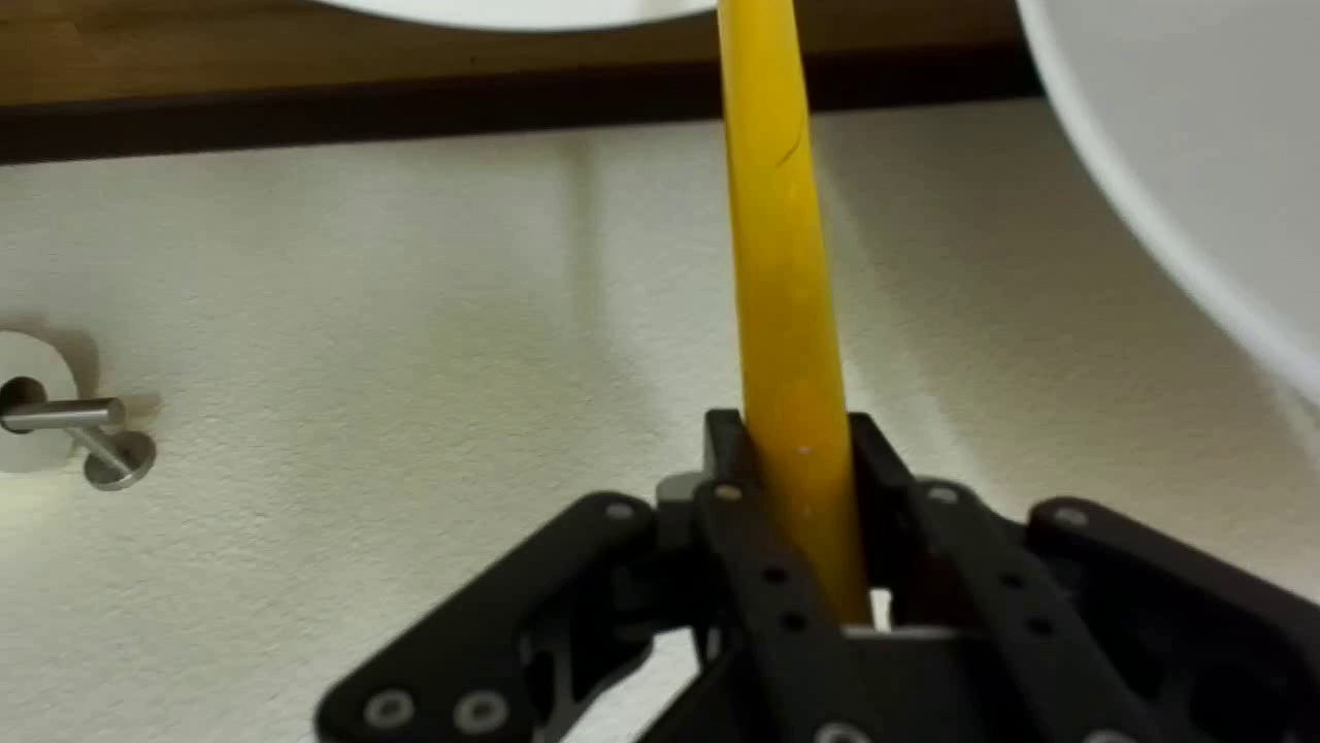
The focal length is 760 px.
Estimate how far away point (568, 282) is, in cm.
68.1
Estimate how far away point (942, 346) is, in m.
0.63
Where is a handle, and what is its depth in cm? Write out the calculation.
Position in the image: (784, 257)
Opposite edges: (738, 318), (832, 307)
Apparent size = √((832 - 738)² + (318 - 307)²) = 95 px
Real size ≈ 2.0 cm
Distance from the camera = focal length × real size / apparent size = 760 × 2.0 / 95 = 16.0 cm
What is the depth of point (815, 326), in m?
0.16
